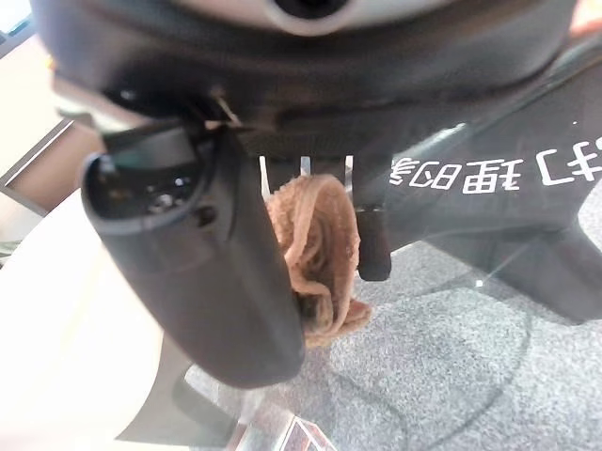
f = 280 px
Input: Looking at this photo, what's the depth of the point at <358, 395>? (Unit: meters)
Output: 0.455
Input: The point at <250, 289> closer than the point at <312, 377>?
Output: Yes.
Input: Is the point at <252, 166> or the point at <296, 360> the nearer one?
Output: point at <252, 166>
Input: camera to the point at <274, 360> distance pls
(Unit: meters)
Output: 0.083
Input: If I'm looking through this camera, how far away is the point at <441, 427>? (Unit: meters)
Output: 0.378
